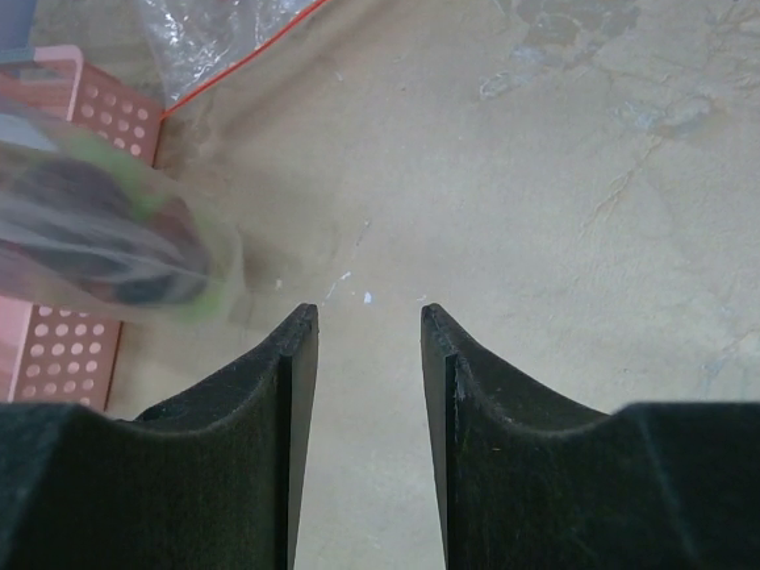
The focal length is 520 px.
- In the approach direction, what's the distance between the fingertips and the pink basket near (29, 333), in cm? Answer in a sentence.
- The forward distance from the fingertips along the gripper's pointing direction to the pink basket near (29, 333) is 11.0 cm.
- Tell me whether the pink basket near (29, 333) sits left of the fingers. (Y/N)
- Y
